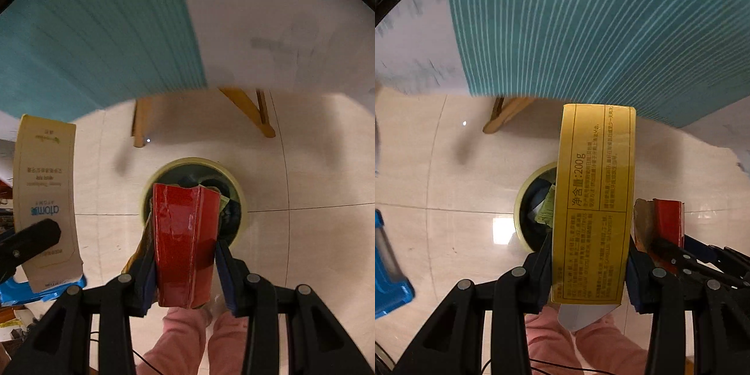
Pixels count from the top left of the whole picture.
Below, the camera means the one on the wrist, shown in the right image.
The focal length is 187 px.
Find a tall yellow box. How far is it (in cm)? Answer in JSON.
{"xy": [594, 197], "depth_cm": 9.5}
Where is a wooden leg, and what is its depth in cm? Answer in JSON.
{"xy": [505, 112], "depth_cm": 43.5}
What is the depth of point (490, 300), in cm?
6.4
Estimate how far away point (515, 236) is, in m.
0.577
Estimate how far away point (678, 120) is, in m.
0.173
